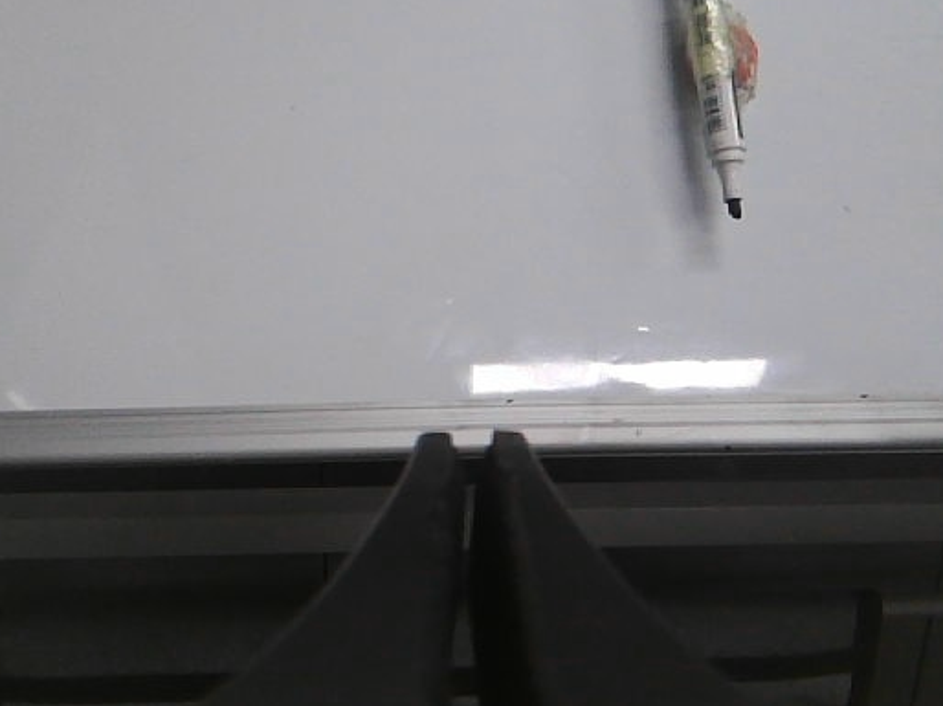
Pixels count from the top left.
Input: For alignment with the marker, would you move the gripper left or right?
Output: Right
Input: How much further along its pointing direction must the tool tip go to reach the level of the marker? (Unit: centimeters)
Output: Roughly 26.2 centimeters
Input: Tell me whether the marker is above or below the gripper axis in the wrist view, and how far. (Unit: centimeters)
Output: 2.4 centimeters up
